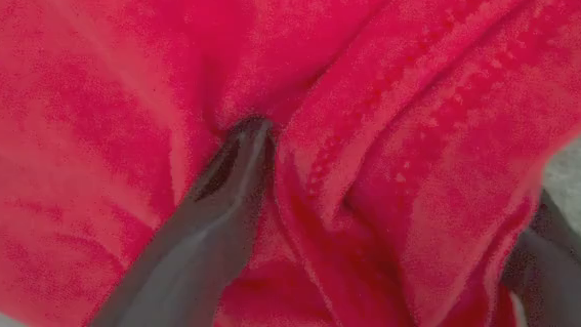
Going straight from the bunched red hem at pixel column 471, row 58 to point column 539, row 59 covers 1 centimeter.
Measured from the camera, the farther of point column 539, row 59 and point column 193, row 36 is point column 193, row 36.
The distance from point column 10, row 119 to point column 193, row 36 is 5 centimeters.
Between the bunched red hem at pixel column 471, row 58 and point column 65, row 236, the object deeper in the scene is point column 65, row 236.
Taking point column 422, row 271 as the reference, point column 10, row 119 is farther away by 4 centimeters.
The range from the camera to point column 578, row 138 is 8 centimeters.
